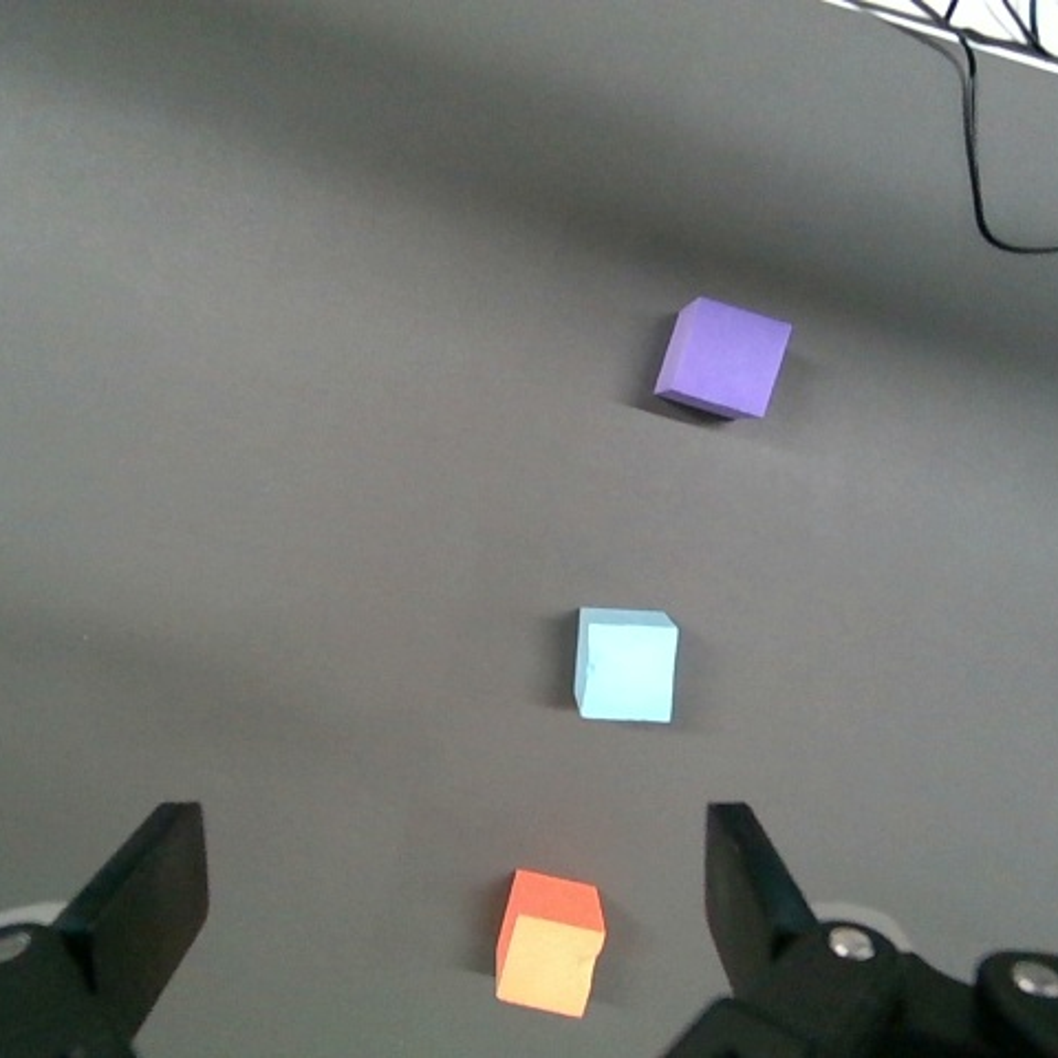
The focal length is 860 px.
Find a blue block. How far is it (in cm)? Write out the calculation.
Pixel: (624, 682)
Endpoints: (578, 662), (673, 667)
Size in the image = sqrt((673 - 578)^2 + (667 - 662)^2) = 95 px
Physical size: about 6.0 cm
Distance from the camera = focal length * physical size / size in the image = 860 * 6.0 / 95 = 54.3 cm
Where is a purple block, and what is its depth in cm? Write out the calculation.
Pixel: (721, 364)
Endpoints: (671, 343), (776, 376)
Size in the image = sqrt((776 - 671)^2 + (376 - 343)^2) = 110 px
Physical size: about 6.8 cm
Distance from the camera = focal length * physical size / size in the image = 860 * 6.8 / 110 = 53.2 cm
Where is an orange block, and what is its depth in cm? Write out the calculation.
Pixel: (556, 931)
Endpoints: (502, 932), (596, 954)
Size in the image = sqrt((596 - 502)^2 + (954 - 932)^2) = 97 px
Physical size: about 6.4 cm
Distance from the camera = focal length * physical size / size in the image = 860 * 6.4 / 97 = 56.7 cm
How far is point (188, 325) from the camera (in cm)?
58.9
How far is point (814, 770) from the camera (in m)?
0.614
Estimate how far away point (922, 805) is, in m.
0.615
